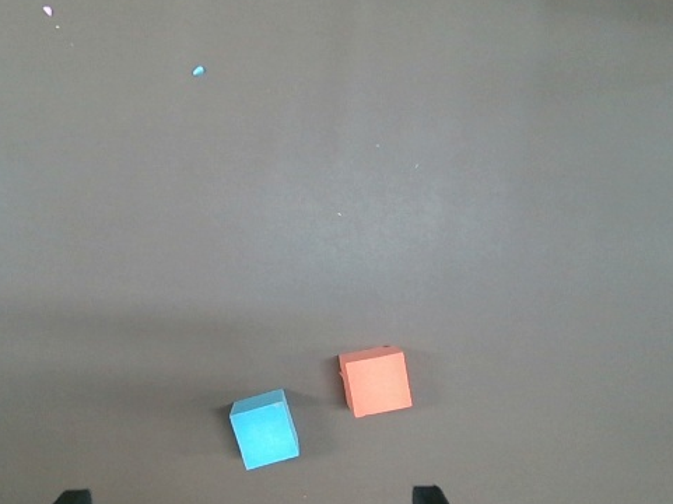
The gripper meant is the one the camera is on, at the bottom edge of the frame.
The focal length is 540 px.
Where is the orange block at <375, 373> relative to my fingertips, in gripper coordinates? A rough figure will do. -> 10 cm right, 6 cm down, 39 cm forward
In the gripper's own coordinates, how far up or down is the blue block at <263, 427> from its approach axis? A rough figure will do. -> 12 cm down
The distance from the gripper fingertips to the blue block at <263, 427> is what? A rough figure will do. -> 41 cm
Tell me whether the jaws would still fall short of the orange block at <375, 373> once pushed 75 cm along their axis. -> nope
